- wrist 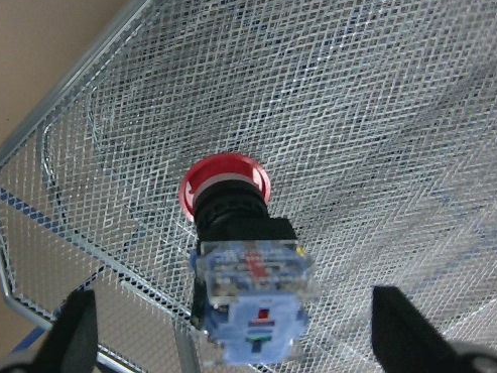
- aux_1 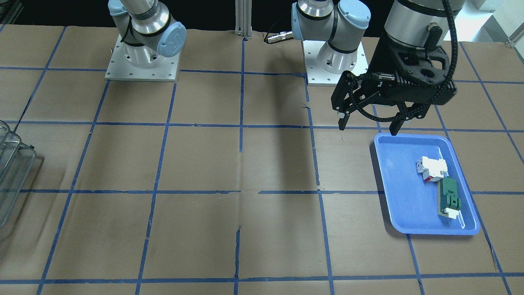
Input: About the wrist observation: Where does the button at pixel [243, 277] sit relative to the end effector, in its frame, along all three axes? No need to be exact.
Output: 4 millimetres to the right, 9 millimetres up and 2 millimetres back from the fingertips.
